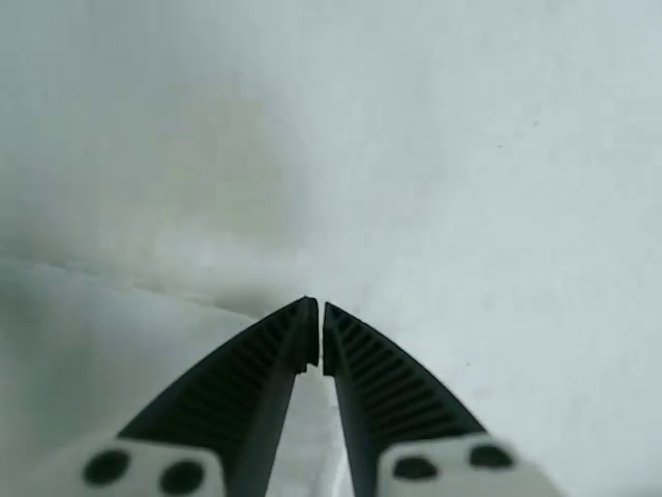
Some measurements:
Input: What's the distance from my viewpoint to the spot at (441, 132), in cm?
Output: 13.7cm.
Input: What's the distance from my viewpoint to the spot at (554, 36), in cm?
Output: 12.9cm.
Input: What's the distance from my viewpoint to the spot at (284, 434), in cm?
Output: 16.5cm.
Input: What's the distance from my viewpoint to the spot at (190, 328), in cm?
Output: 15.7cm.
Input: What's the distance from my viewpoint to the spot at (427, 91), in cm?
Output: 13.4cm.
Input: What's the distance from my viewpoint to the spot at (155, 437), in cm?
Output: 8.3cm.
